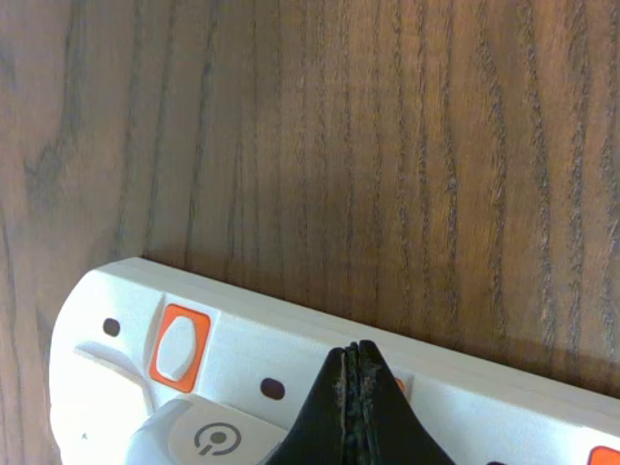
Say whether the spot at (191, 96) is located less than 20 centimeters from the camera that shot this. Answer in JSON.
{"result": true}
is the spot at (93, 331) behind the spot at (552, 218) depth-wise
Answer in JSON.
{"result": true}
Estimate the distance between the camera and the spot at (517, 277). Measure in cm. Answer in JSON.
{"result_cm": 9.9}
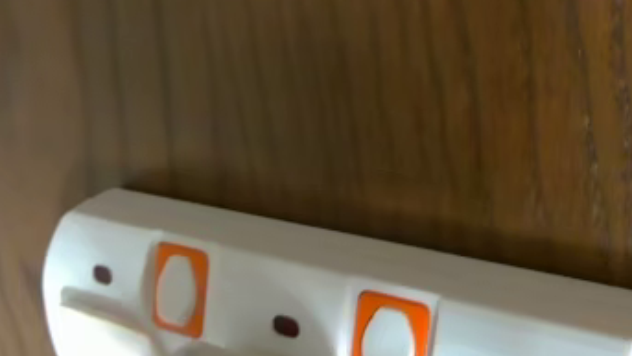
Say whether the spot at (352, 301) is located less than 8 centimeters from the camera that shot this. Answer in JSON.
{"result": false}
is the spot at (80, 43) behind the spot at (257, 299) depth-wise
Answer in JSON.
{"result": true}
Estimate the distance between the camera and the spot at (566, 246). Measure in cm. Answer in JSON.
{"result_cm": 12.0}
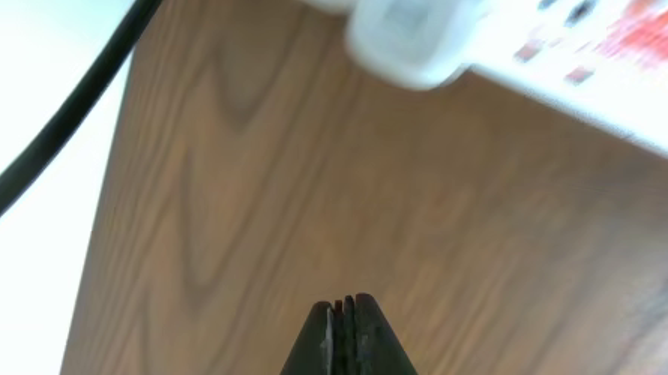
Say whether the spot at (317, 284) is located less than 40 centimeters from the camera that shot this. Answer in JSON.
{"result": true}
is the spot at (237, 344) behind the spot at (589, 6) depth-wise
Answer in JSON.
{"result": true}
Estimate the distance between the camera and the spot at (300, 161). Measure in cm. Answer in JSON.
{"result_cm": 28.5}
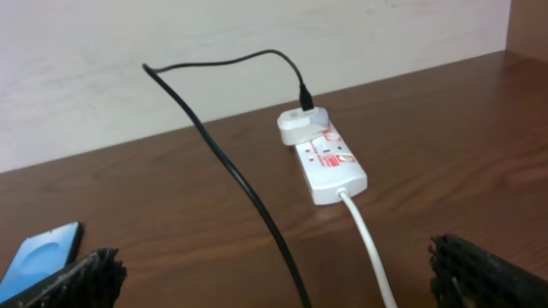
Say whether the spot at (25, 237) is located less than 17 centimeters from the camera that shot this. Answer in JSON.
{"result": false}
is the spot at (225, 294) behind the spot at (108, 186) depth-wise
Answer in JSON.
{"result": false}
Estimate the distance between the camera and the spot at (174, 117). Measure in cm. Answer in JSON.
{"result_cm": 60.7}
